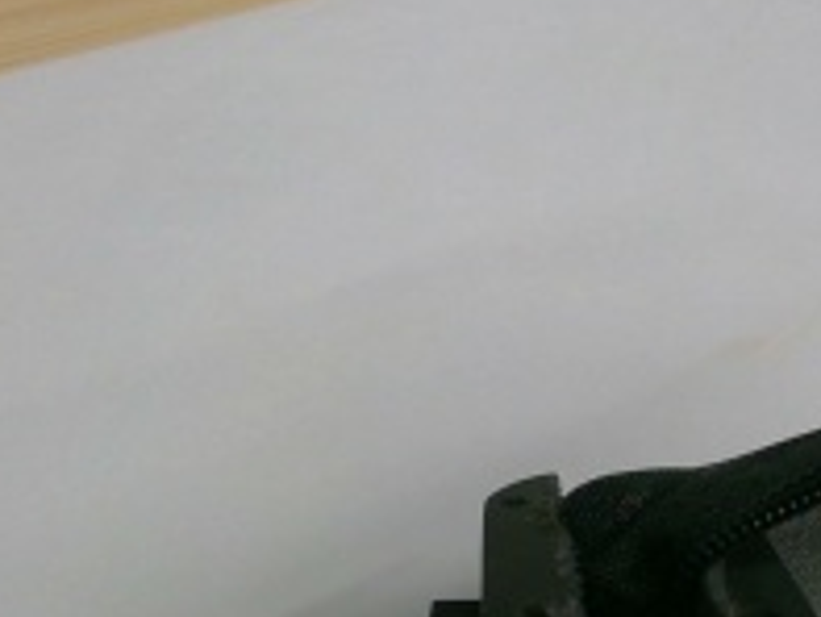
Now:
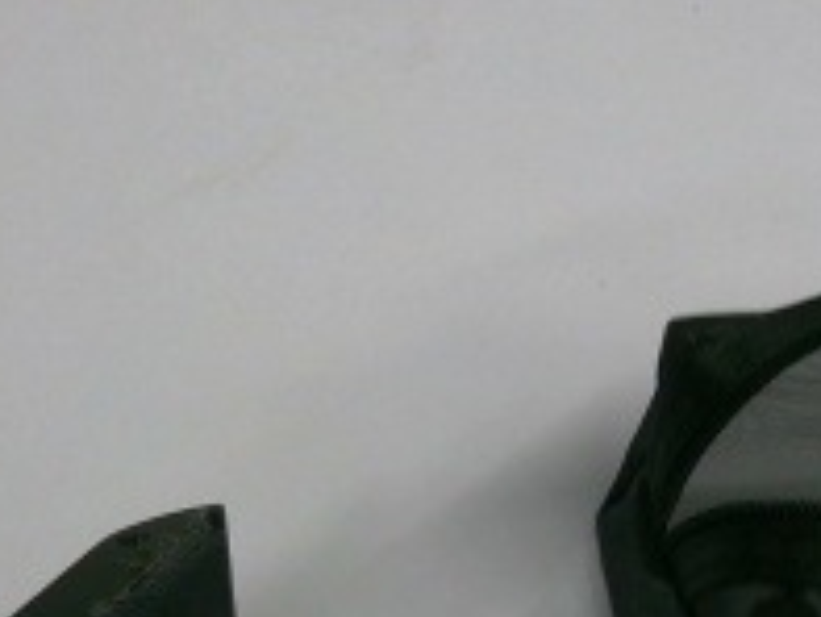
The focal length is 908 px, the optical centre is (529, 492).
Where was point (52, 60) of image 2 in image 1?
[568, 175]
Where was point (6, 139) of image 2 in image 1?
[527, 265]
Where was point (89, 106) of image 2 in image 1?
[610, 235]
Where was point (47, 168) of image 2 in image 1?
[572, 306]
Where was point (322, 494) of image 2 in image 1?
out of view
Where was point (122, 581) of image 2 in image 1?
on the gripper
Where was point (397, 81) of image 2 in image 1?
out of view
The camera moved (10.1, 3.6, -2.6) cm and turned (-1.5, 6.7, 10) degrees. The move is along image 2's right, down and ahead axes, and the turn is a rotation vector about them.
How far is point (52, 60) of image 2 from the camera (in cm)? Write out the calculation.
Match in image 1: (568, 175)
Lens distortion: small
With the camera's turn undone = (568, 175) rotated by (1.5, -6.7, -10) degrees = (403, 154)
Disparity in x = 403 - 52 = 351 px
Pixels from centre = 403 - 529 = -126 px
Depth = (focal length * move right - pixels from centre * move ahead) / disparity = (908 * 10.1 - (-126) * (-2.6)) / 351 = (9170.8 - 327.6) / 351 = 8843.2 / 351 = 25.2 cm
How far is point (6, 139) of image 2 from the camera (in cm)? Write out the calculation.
Match in image 1: (527, 265)
Lens distortion: small
With the camera's turn undone = (527, 265) rotated by (1.5, -6.7, -10) degrees = (378, 251)
Disparity in x = 378 - 6 = 372 px
Pixels from centre = 378 - 529 = -151 px
Depth = (focal length * move right - pixels from centre * move ahead) / disparity = (908 * 10.1 - (-151) * (-2.6)) / 372 = (9170.8 - 392.6) / 372 = 8778.2 / 372 = 23.6 cm
